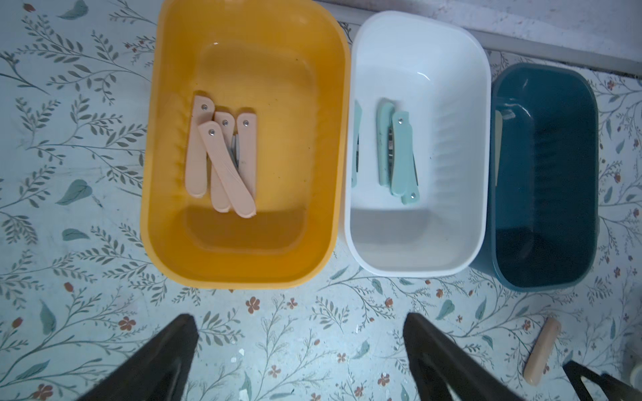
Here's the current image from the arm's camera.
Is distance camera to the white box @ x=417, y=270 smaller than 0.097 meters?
no
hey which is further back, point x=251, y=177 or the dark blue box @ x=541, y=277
The dark blue box @ x=541, y=277, it's more distant.
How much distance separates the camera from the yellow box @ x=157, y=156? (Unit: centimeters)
It's about 18.1 centimeters away.
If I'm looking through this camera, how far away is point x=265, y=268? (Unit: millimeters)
It's roughly 229 millimeters from the lens.
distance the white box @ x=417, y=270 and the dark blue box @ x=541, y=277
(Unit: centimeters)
Just about 18.4 centimeters.
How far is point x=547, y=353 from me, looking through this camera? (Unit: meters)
Roughly 0.330 meters from the viewpoint.
